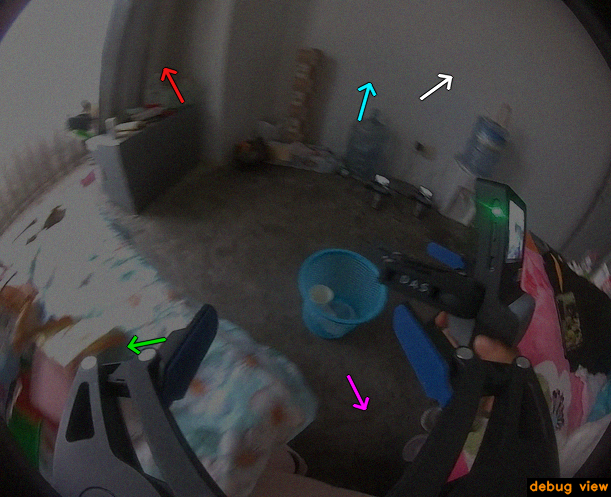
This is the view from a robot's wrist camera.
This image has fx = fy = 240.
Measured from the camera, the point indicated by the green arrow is 179 millimeters away.
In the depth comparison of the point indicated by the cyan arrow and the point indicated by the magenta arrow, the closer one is the point indicated by the magenta arrow.
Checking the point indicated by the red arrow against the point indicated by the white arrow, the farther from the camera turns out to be the point indicated by the white arrow.
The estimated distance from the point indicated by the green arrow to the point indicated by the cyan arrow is 1758 millimeters.
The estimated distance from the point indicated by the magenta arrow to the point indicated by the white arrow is 1874 millimeters.
